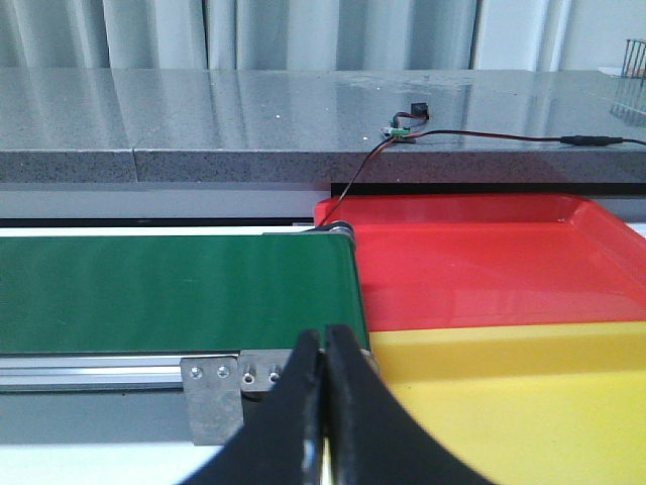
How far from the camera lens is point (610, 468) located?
0.973ft

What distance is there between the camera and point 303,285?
352 millimetres

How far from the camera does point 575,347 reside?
1.192 ft

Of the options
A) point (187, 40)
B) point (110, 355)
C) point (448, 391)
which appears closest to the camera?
point (110, 355)

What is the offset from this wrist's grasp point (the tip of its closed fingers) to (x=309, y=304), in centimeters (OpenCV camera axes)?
(-1.0, 1.7, 21.5)

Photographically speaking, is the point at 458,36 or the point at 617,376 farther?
the point at 458,36

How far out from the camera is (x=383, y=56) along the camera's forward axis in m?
1.184

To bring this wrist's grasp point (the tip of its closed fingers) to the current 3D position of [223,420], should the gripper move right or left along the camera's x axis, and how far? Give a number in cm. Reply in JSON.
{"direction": "left", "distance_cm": 6.2}

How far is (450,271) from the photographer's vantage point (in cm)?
50.5

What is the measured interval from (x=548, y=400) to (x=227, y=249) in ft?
0.850

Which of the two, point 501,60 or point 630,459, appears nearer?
point 630,459

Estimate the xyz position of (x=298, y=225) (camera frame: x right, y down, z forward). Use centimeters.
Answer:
(-2.7, -0.6, 61.0)

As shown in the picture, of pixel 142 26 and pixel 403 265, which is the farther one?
pixel 142 26

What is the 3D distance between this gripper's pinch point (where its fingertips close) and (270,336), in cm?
19.0

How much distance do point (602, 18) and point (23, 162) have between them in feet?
3.885

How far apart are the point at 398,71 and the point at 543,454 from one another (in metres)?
0.936

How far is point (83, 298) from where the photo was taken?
0.336m

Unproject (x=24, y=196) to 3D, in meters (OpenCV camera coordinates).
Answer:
(-0.344, -0.040, 0.584)

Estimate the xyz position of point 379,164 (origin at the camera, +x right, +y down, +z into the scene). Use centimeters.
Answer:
(6.7, -7.5, 56.0)

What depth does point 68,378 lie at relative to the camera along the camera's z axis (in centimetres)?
28.9

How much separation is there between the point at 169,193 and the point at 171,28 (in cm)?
66.3

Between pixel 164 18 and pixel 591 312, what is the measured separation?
3.341 feet

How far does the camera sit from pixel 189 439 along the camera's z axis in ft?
1.046

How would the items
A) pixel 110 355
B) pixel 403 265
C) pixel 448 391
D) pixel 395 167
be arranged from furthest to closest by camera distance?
pixel 395 167 → pixel 403 265 → pixel 448 391 → pixel 110 355

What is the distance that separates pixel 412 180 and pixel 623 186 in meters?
0.262

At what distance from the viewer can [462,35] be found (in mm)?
1157

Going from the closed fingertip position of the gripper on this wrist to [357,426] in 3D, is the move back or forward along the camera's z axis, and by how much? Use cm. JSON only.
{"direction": "back", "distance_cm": 4.3}
